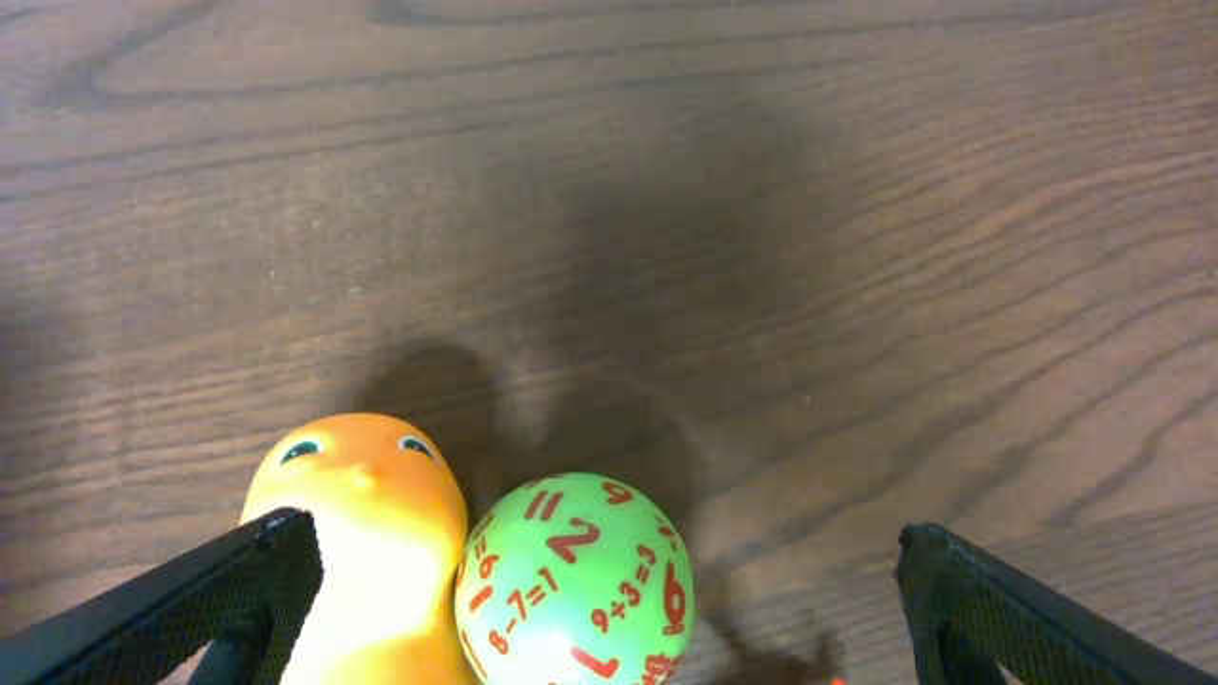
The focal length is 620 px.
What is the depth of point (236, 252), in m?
0.237
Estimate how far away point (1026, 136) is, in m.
0.246
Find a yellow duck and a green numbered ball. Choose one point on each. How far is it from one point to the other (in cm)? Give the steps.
Yellow duck: pixel (356, 469), depth: about 15.6 cm
Green numbered ball: pixel (573, 571), depth: about 14.7 cm
Difference in the image plane: about 6.0 cm
Depth difference = 15.6 - 14.7 = 0.9 cm
Distance = sqrt(difference in the image plane^2 + depth difference^2) = sqrt(6.0^2 + 0.9^2) = 6.1 cm
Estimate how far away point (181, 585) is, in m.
0.071
